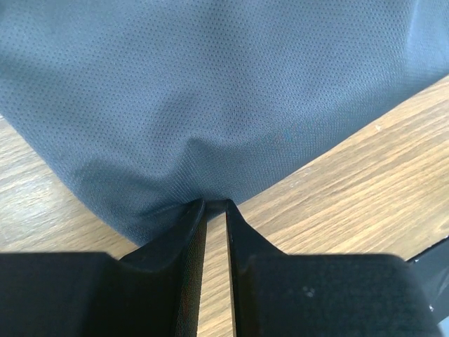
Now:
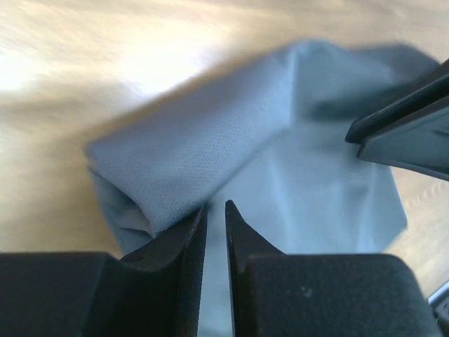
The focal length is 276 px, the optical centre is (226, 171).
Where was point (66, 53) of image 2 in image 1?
out of view
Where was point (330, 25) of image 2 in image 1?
out of view
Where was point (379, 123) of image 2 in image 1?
moved
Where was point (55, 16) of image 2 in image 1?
out of view
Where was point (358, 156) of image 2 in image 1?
moved
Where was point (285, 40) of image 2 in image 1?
out of view
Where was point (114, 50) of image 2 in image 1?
out of view
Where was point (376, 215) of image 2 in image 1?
out of view
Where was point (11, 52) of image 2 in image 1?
out of view
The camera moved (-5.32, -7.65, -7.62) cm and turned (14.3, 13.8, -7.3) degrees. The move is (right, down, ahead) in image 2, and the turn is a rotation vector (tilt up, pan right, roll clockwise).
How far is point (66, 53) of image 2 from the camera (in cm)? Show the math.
Match in image 1: out of view, so can't triangulate
Estimated depth ≈ 12.7 cm
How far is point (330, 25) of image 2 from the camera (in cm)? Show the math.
Match in image 1: out of view, so can't triangulate
Estimated depth ≈ 21.3 cm
